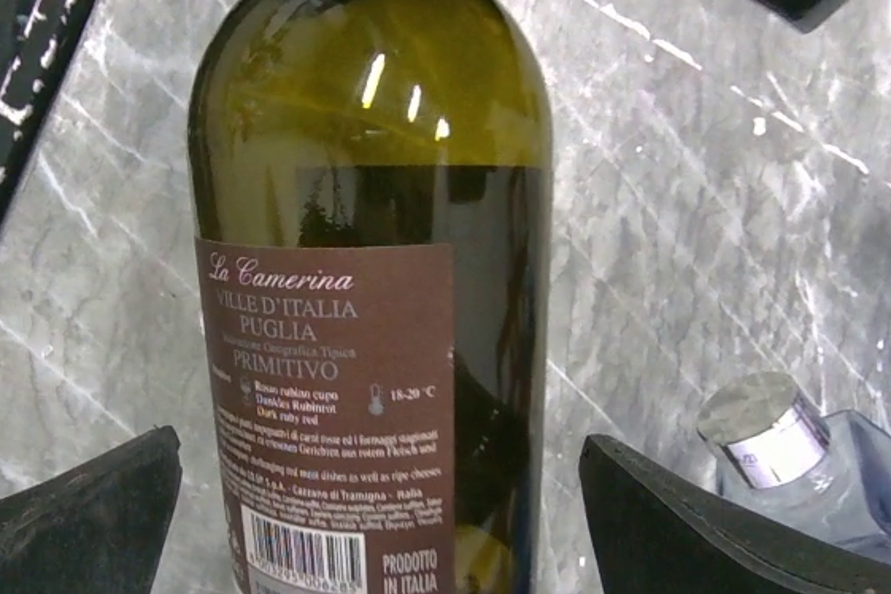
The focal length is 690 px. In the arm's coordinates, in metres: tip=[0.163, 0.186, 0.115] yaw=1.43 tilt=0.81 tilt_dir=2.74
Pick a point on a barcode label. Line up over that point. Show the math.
Barcode label: pixel (312, 558)
Going straight down, the gripper lands at: (375, 450)
Gap right in the picture ~ -0.016 m
Gap up in the picture ~ -0.017 m
Picture right, in the arm's axes = (cos(yaw), sin(yaw)) = (cos(1.43), sin(1.43)) = (0.140, 0.990)
Picture up, in the arm's axes = (-sin(yaw), cos(yaw)) = (-0.990, 0.140)
Move = gap right * picture right + gap up * picture up = -0.016 * (0.140, 0.990) + (-0.017) * (-0.990, 0.140) = (0.015, -0.018) m
Goal = tip + move = (0.163, 0.186) + (0.015, -0.018) = (0.178, 0.168) m
Distance to move = sqrt(0.015**2 + (-0.018)**2) = 0.023 m
Lined up already (within 0.02 m)? 0.023 >= 0.02, so no
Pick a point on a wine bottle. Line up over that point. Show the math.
Wine bottle: pixel (372, 127)
Going straight down, the gripper lands at: (375, 450)
Gap right in the picture ~ -0.007 m
Gap up in the picture ~ 0.061 m
Picture right, in the arm's axes = (cos(yaw), sin(yaw)) = (cos(1.43), sin(1.43)) = (0.140, 0.990)
Picture up, in the arm's axes = (-sin(yaw), cos(yaw)) = (-0.990, 0.140)
Move = gap right * picture right + gap up * picture up = -0.007 * (0.140, 0.990) + 0.061 * (-0.990, 0.140) = (-0.061, 0.002) m
Goal = tip + move = (0.163, 0.186) + (-0.061, 0.002) = (0.102, 0.188) m
Distance to move = sqrt((-0.061)**2 + 0.002**2) = 0.061 m
Lined up already (within 0.02 m)? 0.061 >= 0.02, so no
